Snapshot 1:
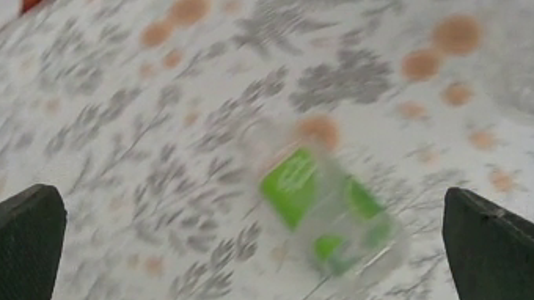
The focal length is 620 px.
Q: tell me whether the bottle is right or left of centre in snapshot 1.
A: Right.
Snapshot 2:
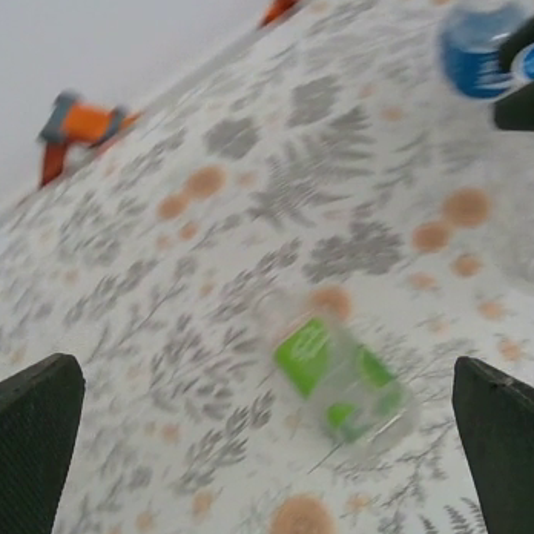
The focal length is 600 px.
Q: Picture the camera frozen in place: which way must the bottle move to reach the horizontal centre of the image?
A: Left.
